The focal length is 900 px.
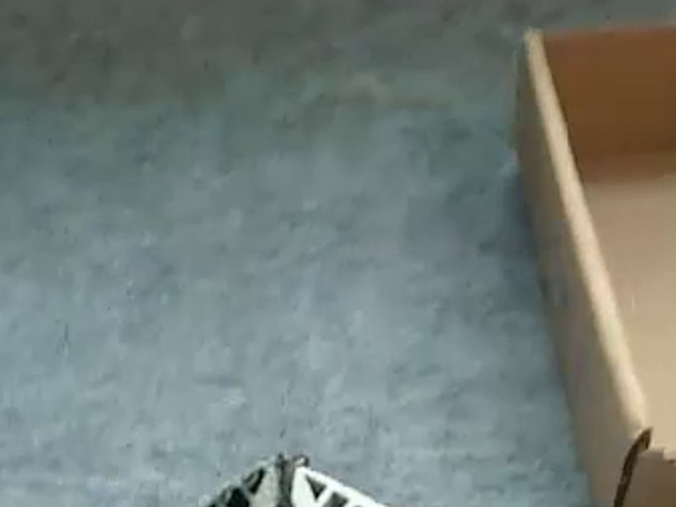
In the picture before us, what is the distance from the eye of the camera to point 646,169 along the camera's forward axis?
0.31 meters

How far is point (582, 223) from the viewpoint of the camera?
0.22 metres

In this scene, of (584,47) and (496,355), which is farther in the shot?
(584,47)

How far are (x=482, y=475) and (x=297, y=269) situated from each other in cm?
10.0

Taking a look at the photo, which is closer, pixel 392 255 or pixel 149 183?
pixel 392 255

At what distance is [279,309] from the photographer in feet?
0.95

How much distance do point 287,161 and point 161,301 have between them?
80 millimetres

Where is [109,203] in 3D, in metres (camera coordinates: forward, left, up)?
(0.343, 0.086, 0.019)

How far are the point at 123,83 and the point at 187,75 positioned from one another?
2.9cm

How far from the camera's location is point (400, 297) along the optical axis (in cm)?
28.7

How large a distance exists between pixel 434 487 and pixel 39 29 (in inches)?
12.62

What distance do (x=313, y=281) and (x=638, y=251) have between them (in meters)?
0.10

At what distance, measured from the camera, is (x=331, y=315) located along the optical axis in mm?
285

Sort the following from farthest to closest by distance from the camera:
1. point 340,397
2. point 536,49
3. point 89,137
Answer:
point 89,137
point 536,49
point 340,397

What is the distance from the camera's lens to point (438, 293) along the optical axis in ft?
0.94

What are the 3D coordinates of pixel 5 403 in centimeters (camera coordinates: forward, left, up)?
(27.6, 10.2, -4.6)

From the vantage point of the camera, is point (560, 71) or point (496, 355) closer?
point (496, 355)

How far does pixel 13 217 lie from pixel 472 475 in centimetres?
20.5

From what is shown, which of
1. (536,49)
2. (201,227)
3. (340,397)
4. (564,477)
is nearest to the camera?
(564,477)

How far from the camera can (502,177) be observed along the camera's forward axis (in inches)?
12.81

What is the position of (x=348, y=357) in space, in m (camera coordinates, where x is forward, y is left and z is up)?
(0.272, -0.003, -0.031)

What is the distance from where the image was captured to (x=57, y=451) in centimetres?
26.0

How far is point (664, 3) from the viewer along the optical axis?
392 millimetres
